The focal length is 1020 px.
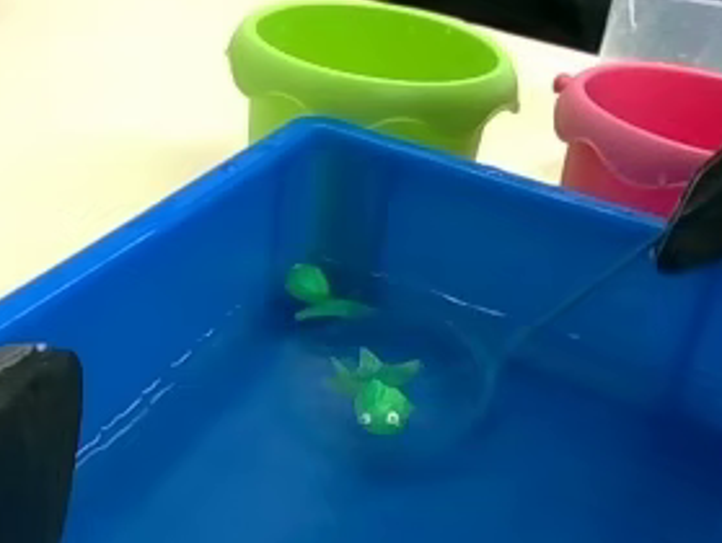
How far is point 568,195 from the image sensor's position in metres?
0.302

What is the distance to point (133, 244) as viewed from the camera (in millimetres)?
246

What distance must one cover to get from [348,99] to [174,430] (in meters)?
0.131

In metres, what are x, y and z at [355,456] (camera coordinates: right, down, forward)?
(-0.001, 0.051, 0.280)

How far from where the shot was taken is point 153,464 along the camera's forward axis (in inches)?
10.46

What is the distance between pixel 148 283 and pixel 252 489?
0.060 metres

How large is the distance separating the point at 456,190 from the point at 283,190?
0.055 m

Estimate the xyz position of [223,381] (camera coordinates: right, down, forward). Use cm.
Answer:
(-4.1, 3.3, 30.4)

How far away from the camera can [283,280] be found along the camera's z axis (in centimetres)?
34.1

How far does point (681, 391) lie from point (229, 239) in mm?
140

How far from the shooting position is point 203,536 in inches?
9.63

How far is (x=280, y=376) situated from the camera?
31.2 cm

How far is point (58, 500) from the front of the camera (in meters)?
0.091

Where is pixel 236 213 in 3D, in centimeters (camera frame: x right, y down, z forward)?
(-3.6, -1.6, 29.6)

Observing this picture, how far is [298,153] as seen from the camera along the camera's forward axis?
328 mm

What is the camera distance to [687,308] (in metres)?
0.282
